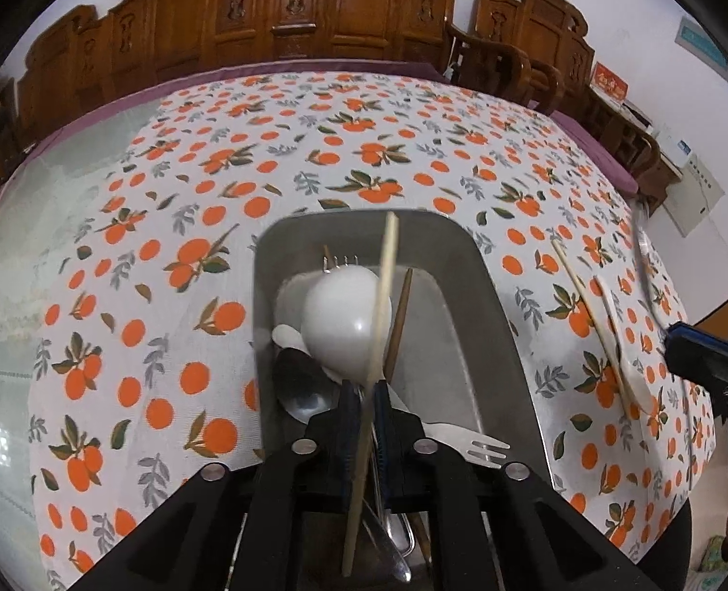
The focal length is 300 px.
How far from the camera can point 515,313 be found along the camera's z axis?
0.680 ft

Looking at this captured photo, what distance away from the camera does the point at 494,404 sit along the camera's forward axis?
15.1 cm

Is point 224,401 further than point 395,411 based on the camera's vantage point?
Yes

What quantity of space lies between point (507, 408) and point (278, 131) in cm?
34.9

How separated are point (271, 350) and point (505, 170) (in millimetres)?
337

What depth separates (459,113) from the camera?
398mm

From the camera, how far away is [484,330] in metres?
0.159

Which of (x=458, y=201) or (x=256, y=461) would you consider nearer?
(x=256, y=461)

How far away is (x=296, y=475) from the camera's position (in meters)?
0.065

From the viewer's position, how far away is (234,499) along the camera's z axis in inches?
2.27

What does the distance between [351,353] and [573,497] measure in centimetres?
19.6

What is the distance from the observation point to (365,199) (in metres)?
0.247

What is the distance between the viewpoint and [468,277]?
0.171 meters

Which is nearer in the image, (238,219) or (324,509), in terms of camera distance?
(324,509)

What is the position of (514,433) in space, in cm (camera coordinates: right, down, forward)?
(8.1, 7.3, 13.1)

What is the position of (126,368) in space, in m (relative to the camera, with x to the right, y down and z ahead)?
(-0.160, 0.045, 0.147)

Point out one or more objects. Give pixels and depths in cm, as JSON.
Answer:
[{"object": "tray", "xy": [491, 296], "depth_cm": 15.0}]

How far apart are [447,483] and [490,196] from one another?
0.951 ft
